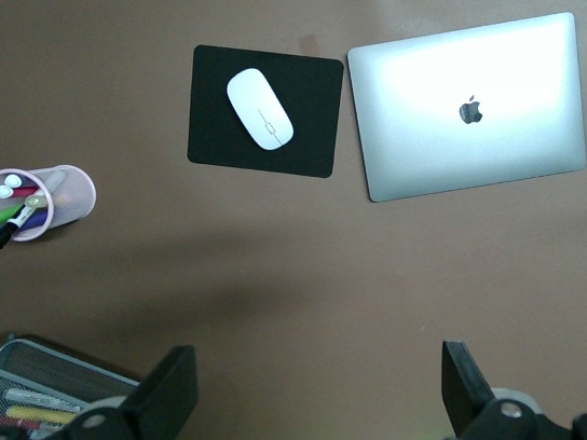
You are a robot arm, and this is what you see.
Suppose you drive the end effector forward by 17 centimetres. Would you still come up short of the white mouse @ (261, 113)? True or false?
True.

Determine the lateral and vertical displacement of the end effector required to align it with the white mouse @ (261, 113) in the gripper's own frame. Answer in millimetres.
left by 106; up by 135

